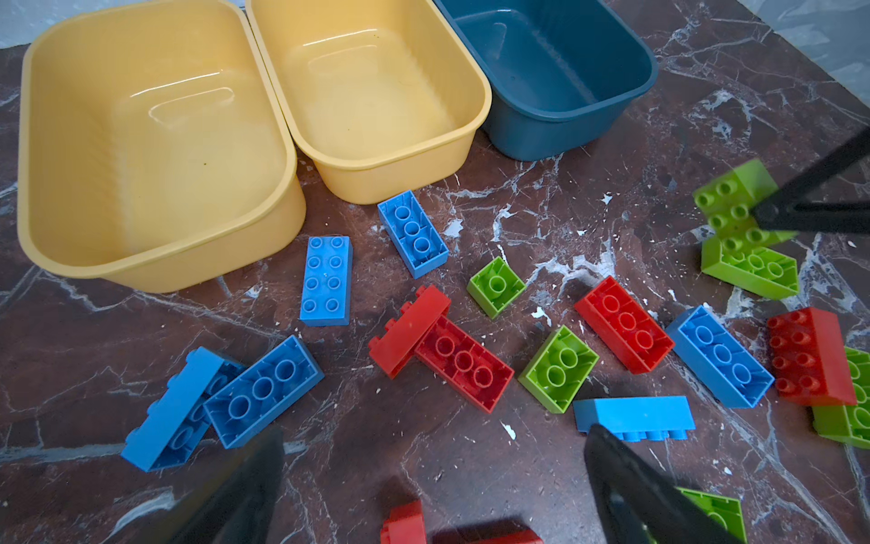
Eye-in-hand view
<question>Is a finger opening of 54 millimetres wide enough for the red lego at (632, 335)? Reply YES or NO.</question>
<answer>YES</answer>
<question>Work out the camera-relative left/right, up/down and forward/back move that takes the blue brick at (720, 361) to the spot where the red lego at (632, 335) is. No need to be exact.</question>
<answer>Left 60 millimetres, then up 17 millimetres, then forward 7 millimetres</answer>
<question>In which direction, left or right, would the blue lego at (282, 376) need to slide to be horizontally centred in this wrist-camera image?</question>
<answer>Right</answer>
